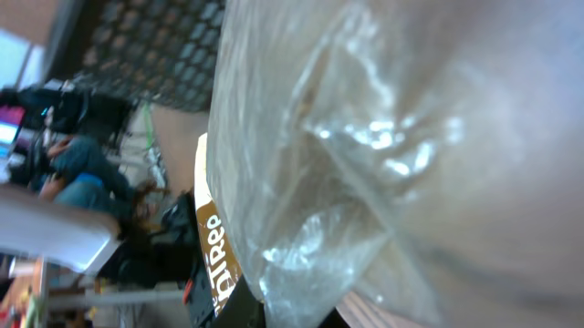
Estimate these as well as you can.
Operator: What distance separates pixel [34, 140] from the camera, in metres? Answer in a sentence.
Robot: From where the picture was taken, pixel [34, 140] is about 2.309 m away.
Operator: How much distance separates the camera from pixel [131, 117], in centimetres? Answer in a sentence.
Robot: From the lens, pixel [131, 117] is about 278.3 cm away.
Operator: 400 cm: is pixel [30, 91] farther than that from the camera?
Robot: no
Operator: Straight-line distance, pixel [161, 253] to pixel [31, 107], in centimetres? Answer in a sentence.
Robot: The Euclidean distance from pixel [161, 253] to pixel [31, 107] measures 275.2 cm.
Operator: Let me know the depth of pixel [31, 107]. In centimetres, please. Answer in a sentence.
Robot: Pixel [31, 107] is at a depth of 235.6 cm.
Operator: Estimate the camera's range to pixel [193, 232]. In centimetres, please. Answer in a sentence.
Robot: From the viewpoint of this photo, pixel [193, 232] is 51.5 cm away.
